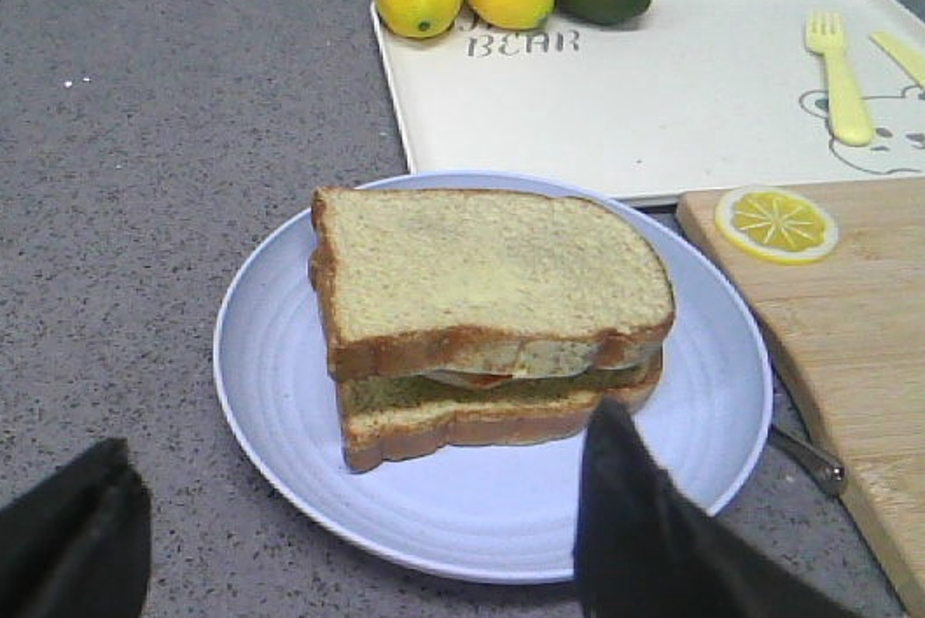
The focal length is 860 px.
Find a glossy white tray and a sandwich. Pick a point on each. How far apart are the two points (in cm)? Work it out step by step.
Glossy white tray: at (691, 98), depth ≈ 54.4 cm
Sandwich: at (486, 314), depth ≈ 32.1 cm
Gap across the image ≈ 20.7 cm
Depth gap = 54.4 - 32.1 = 22.3 cm
Straight-line distance = √(gap across the image² + depth gap²) = √(20.7² + 22.3²) = 30.4 cm
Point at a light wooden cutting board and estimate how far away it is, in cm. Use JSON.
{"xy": [847, 319], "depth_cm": 38.5}
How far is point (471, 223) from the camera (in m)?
0.370
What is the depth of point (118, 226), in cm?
45.4
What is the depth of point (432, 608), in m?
0.304
